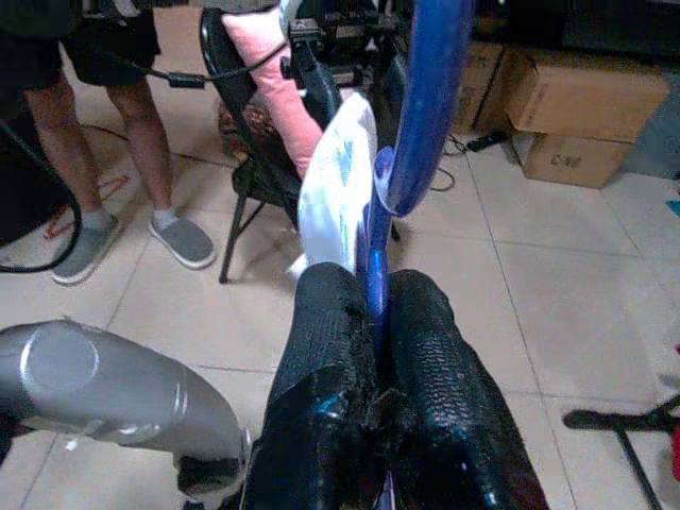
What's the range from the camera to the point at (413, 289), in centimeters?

8.5 centimeters

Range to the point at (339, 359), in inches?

2.5 inches

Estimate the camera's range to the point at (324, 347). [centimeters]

6.5 centimeters

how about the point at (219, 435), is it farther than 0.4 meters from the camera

yes

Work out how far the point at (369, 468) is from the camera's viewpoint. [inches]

2.3 inches

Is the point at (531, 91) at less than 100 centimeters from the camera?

no

